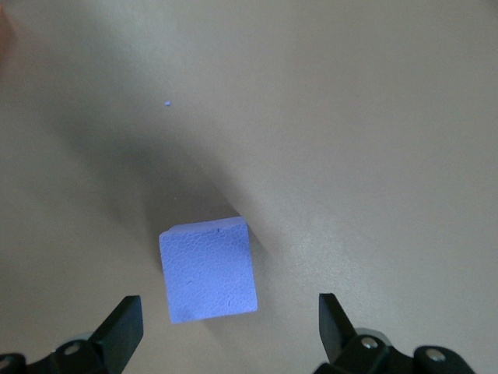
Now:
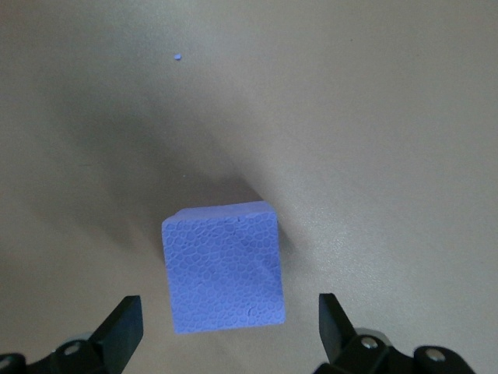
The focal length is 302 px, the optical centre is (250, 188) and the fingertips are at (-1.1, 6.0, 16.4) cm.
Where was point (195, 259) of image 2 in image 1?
[186, 262]
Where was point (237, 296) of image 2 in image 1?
[219, 291]
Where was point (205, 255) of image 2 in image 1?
[193, 259]
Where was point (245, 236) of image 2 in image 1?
[224, 243]
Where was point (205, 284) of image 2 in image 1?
[193, 282]
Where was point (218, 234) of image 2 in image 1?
[202, 243]
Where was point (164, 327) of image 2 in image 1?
[162, 318]
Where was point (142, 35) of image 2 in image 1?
[138, 87]
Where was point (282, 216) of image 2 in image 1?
[256, 227]
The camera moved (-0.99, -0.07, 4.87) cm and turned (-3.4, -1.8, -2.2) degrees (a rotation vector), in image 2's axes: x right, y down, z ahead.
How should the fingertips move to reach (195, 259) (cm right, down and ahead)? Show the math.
Same point in image 1: (186, 262)
Lens distortion: small
Corrected for the turn = (186, 262) rotated by (3.4, 1.8, 2.2) degrees = (194, 241)
Disparity in y = 241 - 259 = -18 px
Pixels from centre = 241 - 188 = 53 px
Depth = (focal length * move down - pixels from centre * move ahead) / disparity = (302 * (-0.07) - 53 * 4.87) / (-18) = (-21.14 - 258.11) / (-18) = -279.25 / (-18) = 15.5 cm
Right of the camera = (x - centre x) * depth / focal length = (195 - 250) * 15.5 / 302 = -2.8 cm
Down from the camera = (y - centre y) * depth / focal length = (259 - 188) * 15.5 / 302 = 3.6 cm
From the fingertips = (right, down, depth) - fingertips = (-2.8, 3.6, 15.5) - (-1.1, 6.0, 16.4) = (-1.7, -2.4, -0.9) cm
Between the fingers? no
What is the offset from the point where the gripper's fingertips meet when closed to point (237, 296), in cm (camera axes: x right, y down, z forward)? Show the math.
Same point in image 1: (219, 291)
Lens distortion: small
Corrected for the turn = (219, 291) rotated by (3.4, 1.8, 2.2) degrees = (226, 270)
Disparity in y = 270 - 296 = -26 px
Pixels from centre = 270 - 188 = 82 px
Depth = (focal length * move down - pixels from centre * move ahead) / disparity = (302 * (-0.07) - 82 * 4.87) / (-26) = (-21.14 - 399.34) / (-26) = -420.48 / (-26) = 16.2 cm
Right of the camera = (x - centre x) * depth / focal length = (237 - 250) * 16.2 / 302 = -0.7 cm
Down from the camera = (y - centre y) * depth / focal length = (296 - 188) * 16.2 / 302 = 5.8 cm
From the fingertips = (right, down, depth) - fingertips = (-0.7, 5.8, 16.2) - (-1.1, 6.0, 16.4) = (0.4, -0.2, -0.2) cm
Between the fingers? yes
